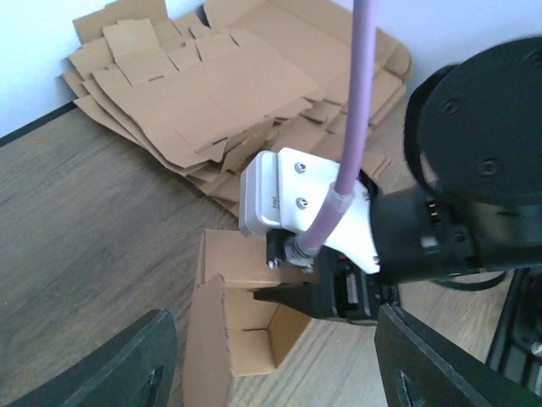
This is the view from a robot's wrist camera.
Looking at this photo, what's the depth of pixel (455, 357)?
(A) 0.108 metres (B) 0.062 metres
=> B
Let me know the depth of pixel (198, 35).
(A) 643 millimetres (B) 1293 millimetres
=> A
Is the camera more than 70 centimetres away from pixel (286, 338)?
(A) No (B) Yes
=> A
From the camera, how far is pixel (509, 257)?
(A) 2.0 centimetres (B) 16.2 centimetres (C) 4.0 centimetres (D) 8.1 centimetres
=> B
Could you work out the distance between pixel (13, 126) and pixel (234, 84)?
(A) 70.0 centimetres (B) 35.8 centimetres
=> B
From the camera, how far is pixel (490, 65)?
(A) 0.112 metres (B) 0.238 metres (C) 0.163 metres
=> A
